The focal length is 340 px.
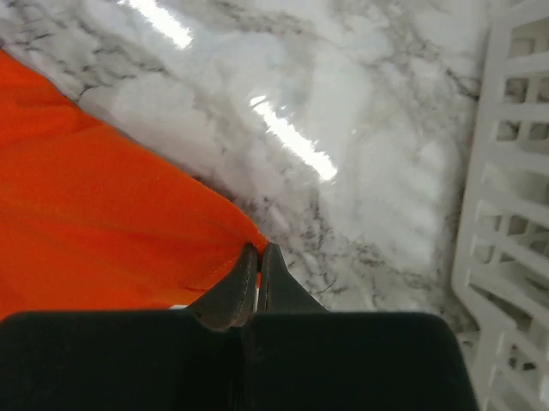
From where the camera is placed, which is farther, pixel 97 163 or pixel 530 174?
pixel 530 174

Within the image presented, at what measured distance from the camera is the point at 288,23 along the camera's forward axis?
180 mm

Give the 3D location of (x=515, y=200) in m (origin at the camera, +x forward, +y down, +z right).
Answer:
(0.169, -0.003, 0.121)

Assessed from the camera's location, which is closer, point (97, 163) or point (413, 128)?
point (97, 163)

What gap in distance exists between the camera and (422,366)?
1.21 inches

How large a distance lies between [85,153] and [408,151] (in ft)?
0.62

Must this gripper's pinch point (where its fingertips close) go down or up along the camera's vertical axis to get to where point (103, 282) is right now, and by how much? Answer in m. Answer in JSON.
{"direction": "down", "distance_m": 0.025}

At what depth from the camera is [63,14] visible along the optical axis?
0.16 meters

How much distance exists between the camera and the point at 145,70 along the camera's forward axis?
17.7 cm

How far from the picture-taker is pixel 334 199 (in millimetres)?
214

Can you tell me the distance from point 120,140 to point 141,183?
0.03 metres

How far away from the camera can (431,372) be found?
30 mm

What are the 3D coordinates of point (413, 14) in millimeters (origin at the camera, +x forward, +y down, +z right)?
(187, -108, 77)

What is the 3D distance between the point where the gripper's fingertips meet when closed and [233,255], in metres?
0.05

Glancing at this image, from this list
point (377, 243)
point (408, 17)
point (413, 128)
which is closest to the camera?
point (408, 17)

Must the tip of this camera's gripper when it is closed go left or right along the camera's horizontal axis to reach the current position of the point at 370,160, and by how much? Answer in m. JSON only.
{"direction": "right", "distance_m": 0.064}

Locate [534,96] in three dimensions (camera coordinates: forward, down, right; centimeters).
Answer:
(20.3, -6.8, 15.7)

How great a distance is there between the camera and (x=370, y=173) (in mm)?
212

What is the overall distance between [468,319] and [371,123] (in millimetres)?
176

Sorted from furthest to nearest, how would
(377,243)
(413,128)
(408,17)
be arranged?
1. (377,243)
2. (413,128)
3. (408,17)

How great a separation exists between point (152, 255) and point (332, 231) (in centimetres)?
11.2

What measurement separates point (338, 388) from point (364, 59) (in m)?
0.20

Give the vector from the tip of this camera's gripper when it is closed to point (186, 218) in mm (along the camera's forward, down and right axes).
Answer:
(40, -13, -45)

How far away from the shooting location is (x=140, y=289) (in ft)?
0.66

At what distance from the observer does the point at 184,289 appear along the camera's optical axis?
20.3 cm

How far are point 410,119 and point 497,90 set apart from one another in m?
0.05

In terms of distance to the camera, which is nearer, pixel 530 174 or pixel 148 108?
pixel 148 108
